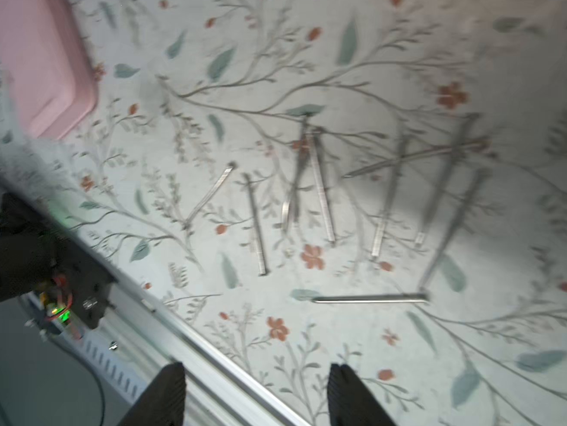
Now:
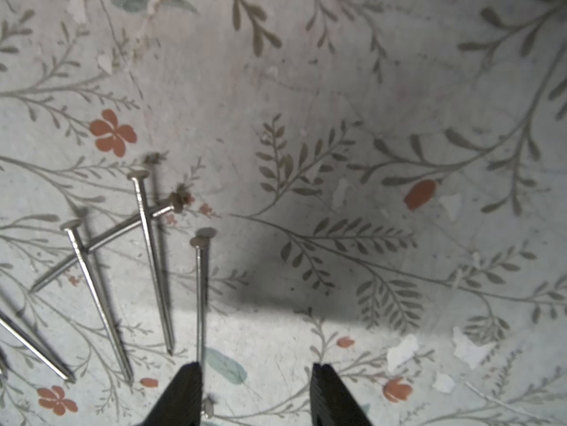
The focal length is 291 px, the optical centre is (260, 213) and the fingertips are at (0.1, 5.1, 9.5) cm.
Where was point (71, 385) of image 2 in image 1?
[329, 249]
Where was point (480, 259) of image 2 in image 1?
out of view
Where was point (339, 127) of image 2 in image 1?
out of view
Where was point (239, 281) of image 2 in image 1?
[495, 211]
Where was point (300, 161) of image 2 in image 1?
out of view
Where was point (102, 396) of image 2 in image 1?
[345, 264]
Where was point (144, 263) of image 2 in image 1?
[429, 180]
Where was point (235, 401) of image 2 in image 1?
[446, 305]
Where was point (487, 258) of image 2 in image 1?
out of view
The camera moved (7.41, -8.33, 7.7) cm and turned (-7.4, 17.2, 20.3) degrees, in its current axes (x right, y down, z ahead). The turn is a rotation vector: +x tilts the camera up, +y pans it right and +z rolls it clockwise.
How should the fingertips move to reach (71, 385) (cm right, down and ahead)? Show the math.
Same point in image 1: (329, 249)
Lens distortion: small
With the camera's turn undone = (329, 249) rotated by (7.4, -17.2, -20.3) degrees = (243, 201)
Shift in y = 201 - 385 = -184 px
Pixels from centre = 201 - 213 = -12 px
Depth = (focal length * move down - pixels from centre * move ahead) / shift = (291 * (-8.33) - (-12) * 7.7) / (-184) = (-2424.03 - (-92.4)) / (-184) = -2331.63 / (-184) = 12.7 cm
Right of the camera ≈ -8.3 cm
Down from the camera ≈ 7.0 cm
Offset = (right, down, depth) - fingertips = (-8.3, 7.0, 12.7) - (0.1, 5.1, 9.5) = (-8.4, 1.9, 3.2) cm
Is that point where the fingertips would close? no
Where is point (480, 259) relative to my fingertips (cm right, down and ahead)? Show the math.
Same point in image 1: out of view, so can't triangulate
Estimated depth ≈ 10.2 cm
Right of the camera = (x - centre x) * depth / focal length = (480 - 260) * 10.2 / 291 = 7.7 cm
Down from the camera = (y - centre y) * depth / focal length = (259 - 213) * 10.2 / 291 = 1.6 cm
Offset = (right, down, depth) - fingertips = (7.7, 1.6, 10.2) - (0.1, 5.1, 9.5) = (7.6, -3.5, 0.7) cm
Is that point where the fingertips would close? no
